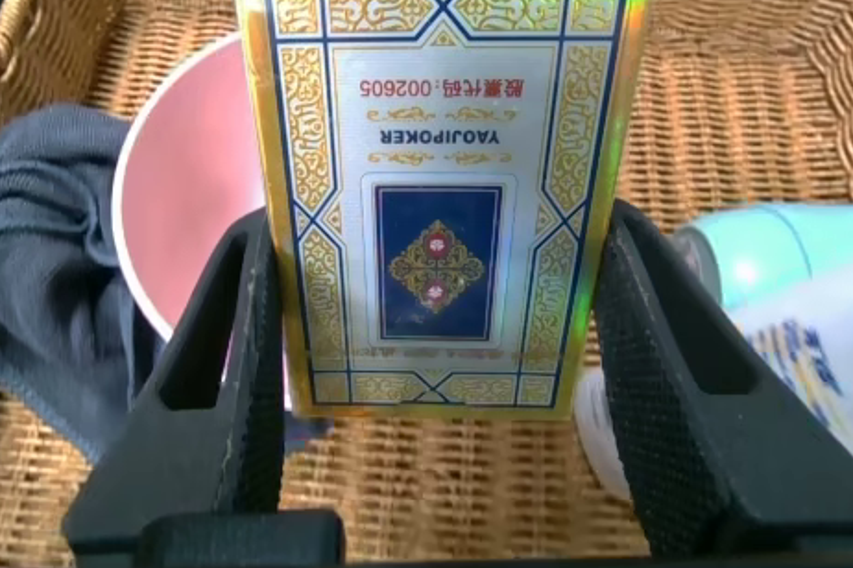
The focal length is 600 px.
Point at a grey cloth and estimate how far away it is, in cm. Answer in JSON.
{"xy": [23, 279], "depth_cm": 20.5}
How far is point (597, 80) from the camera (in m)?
0.083
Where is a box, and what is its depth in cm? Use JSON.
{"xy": [438, 187], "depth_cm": 9.3}
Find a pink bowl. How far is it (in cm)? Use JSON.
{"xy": [181, 187], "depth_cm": 22.2}
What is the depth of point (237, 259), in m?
0.100
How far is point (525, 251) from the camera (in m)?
0.098
